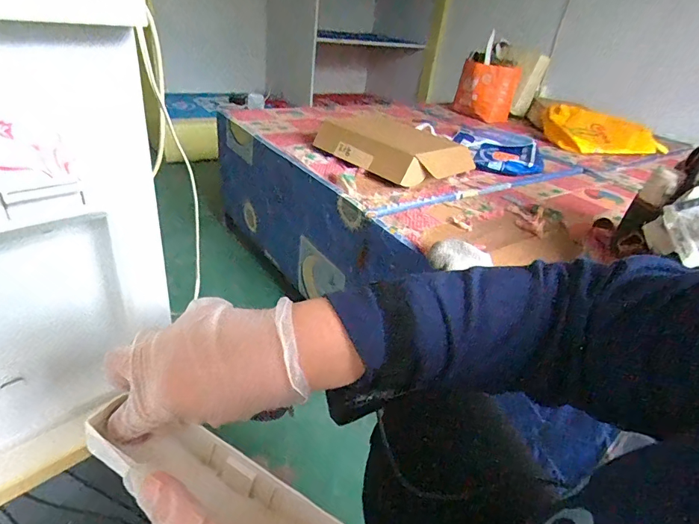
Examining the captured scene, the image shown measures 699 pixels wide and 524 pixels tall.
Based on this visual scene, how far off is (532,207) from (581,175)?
0.385 m

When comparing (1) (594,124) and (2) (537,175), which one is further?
(1) (594,124)

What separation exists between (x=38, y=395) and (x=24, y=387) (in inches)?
0.63

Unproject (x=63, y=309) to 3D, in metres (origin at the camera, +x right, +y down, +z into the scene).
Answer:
(-0.305, 0.051, 0.454)

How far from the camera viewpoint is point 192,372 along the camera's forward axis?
0.274 m

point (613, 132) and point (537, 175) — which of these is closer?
point (537, 175)

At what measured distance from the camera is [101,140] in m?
0.351

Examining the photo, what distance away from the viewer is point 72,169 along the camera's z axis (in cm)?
33.8

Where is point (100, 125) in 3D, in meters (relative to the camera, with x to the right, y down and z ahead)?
(-0.202, -0.111, 0.345)

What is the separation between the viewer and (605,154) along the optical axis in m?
1.530

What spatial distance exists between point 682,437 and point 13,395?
596 millimetres

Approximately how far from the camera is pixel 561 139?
1.580 metres

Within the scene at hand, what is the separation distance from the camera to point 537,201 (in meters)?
1.148

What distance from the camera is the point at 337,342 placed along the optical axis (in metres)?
0.291

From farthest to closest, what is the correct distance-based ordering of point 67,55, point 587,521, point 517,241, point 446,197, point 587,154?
point 587,154, point 446,197, point 517,241, point 67,55, point 587,521

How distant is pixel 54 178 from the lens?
1.084 feet

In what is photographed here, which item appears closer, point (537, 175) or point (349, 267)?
point (349, 267)

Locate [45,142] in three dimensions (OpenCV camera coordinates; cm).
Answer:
(-22.7, -9.0, 31.8)

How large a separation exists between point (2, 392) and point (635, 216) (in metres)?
1.066

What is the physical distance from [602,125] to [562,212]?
0.794 metres

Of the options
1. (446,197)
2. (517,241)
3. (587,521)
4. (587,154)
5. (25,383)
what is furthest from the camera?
(587,154)

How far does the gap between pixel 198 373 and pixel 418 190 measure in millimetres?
919

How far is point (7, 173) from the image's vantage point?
0.308 m
